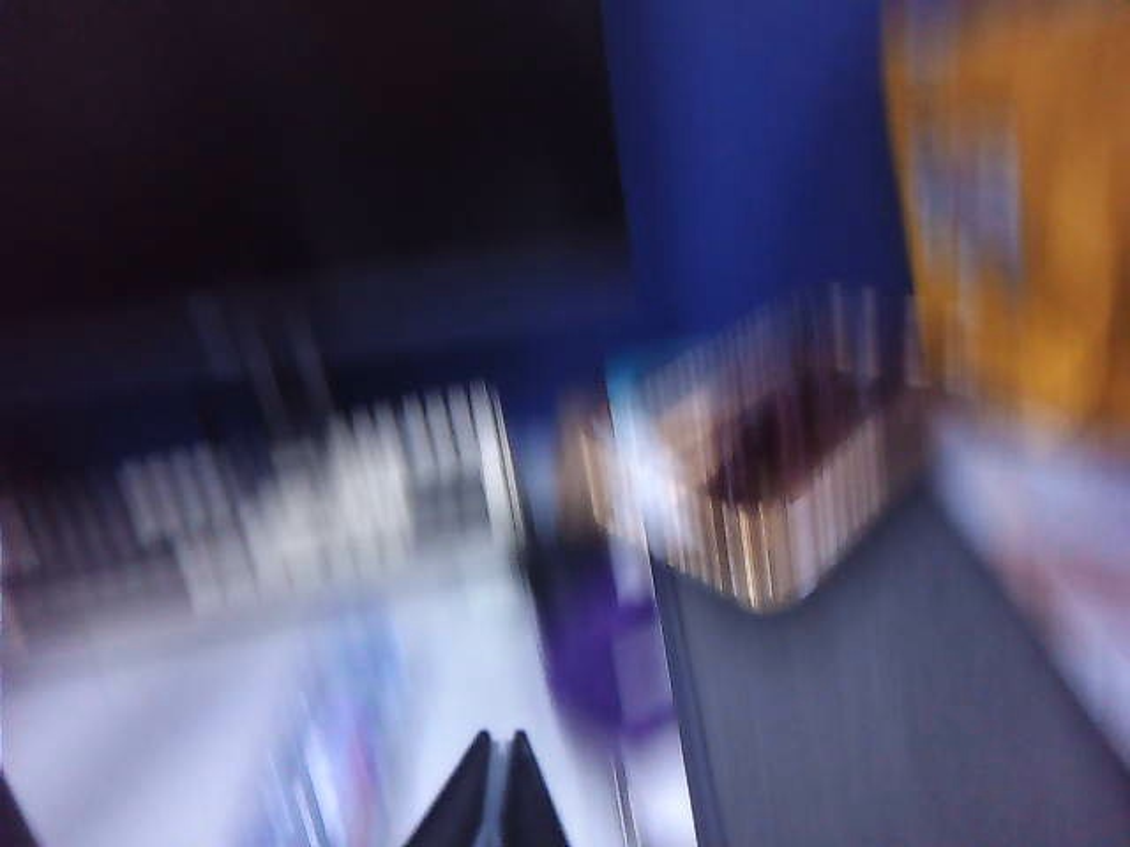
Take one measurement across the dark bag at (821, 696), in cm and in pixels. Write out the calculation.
Real size ≈ 15.6 cm
Edges: (682, 718), (1050, 661)
Apparent size = sqrt((1050 - 682)^2 + (718 - 661)^2) = 372 px
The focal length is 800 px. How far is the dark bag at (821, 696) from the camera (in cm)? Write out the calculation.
Depth = focal length * real size / apparent size = 800 * 15.6 / 372 = 33.5 cm
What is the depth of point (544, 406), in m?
0.744
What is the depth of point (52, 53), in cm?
52.2
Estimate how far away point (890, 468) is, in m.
0.444
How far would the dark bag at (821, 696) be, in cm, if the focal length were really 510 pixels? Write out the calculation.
Depth = focal length * real size / apparent size = 510 * 15.6 / 372 = 21.4 cm
